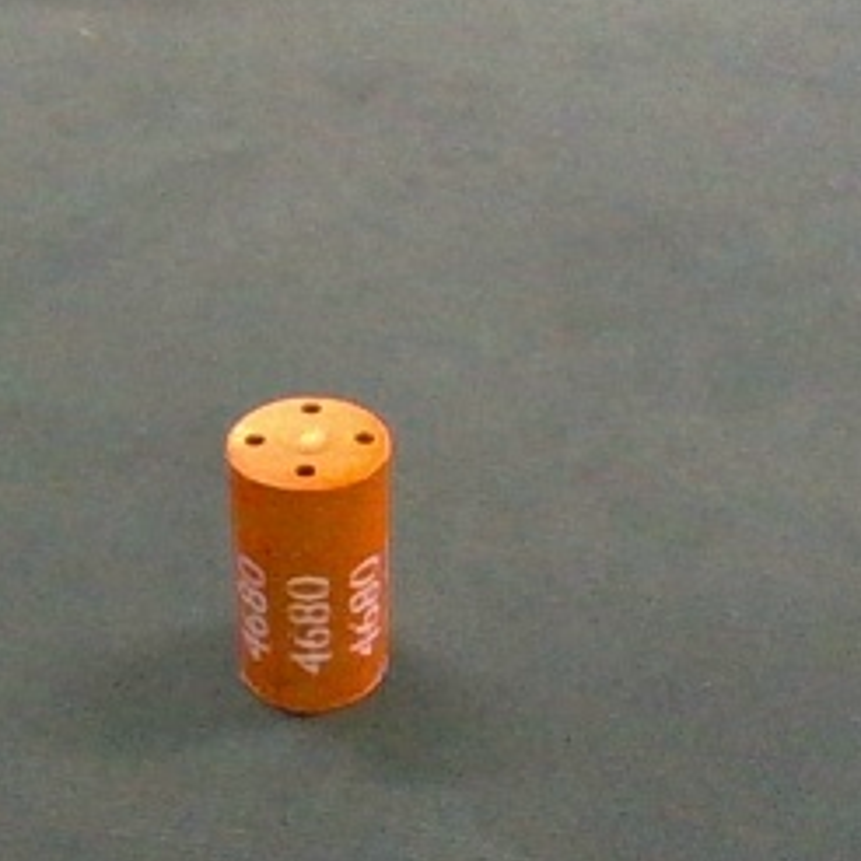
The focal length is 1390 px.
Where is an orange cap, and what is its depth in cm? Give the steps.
Position in the image: (313, 554)
Edges: (309, 397), (309, 715)
Apparent size = 715 - 397 = 318 px
Physical size: about 9.2 cm
Depth = focal length * physical size / apparent size = 1390 * 9.2 / 318 = 40.2 cm
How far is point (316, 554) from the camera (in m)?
0.372
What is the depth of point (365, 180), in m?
0.767
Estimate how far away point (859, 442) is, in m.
0.536
